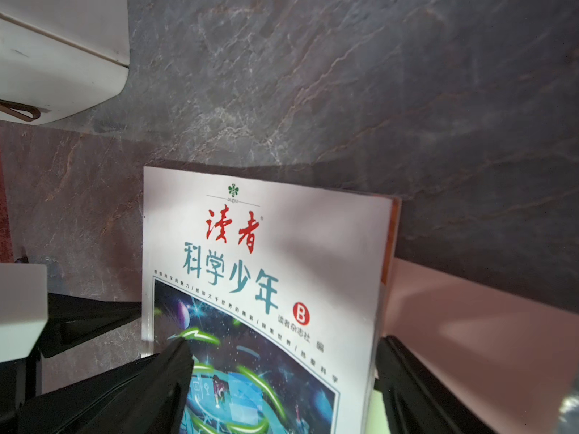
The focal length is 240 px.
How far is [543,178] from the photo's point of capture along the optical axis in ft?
0.289

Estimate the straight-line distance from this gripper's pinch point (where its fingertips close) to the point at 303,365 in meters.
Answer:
0.043

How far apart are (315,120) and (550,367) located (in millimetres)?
131

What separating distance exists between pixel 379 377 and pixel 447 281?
4.6 centimetres

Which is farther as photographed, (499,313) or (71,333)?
(71,333)

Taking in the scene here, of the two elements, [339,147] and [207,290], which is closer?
[339,147]

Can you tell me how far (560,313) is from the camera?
8.9 centimetres

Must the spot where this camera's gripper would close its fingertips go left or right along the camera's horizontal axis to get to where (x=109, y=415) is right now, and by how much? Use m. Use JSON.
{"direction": "left", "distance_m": 0.042}

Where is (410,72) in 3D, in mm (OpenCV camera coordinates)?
(51, -57, 104)

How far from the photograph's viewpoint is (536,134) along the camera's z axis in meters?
0.088

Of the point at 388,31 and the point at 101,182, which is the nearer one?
the point at 388,31

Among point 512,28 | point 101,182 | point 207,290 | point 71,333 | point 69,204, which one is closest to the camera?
point 512,28

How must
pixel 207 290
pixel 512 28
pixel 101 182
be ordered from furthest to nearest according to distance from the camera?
pixel 101 182
pixel 207 290
pixel 512 28

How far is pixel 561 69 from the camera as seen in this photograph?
0.083 metres

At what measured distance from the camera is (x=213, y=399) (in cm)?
17.0

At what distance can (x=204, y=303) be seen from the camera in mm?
168

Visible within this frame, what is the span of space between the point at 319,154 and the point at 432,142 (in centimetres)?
5.0

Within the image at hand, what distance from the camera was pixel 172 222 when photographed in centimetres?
18.4

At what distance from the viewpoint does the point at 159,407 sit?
76mm

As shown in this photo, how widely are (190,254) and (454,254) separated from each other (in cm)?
15.6

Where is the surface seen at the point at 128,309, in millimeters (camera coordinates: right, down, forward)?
(-140, 74, 207)

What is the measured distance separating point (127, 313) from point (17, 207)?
409mm

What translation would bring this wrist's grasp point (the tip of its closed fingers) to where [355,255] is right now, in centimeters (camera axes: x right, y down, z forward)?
(3.2, -3.4, 1.4)

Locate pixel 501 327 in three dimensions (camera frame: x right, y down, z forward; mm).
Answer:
(82, 40, 97)

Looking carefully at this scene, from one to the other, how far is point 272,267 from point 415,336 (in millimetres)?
74

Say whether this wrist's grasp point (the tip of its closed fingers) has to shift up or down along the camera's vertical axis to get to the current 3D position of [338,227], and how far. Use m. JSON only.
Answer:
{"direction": "up", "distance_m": 0.045}

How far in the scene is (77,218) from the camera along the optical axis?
0.941ft
